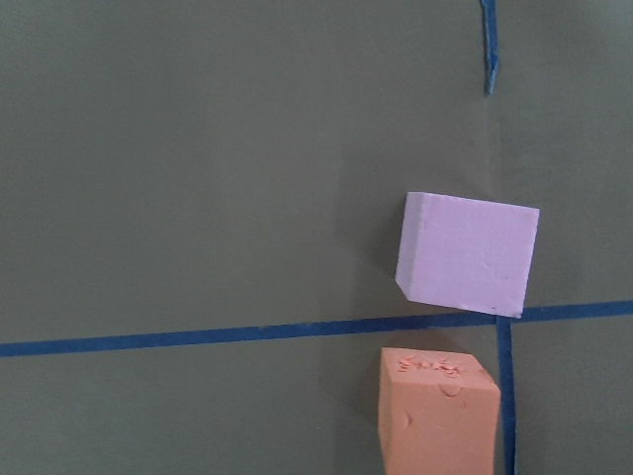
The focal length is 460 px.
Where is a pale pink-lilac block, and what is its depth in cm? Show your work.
Position in the image: (465, 257)
Edges: (400, 243), (530, 263)
Size in the image = sqrt((530 - 400)^2 + (263 - 243)^2) = 132 px
True size: about 7.3 cm
Depth = focal length * true size / size in the image = 460 * 7.3 / 132 = 25.4 cm
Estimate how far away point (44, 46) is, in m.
0.306
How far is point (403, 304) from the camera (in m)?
0.313
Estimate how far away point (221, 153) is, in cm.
30.9
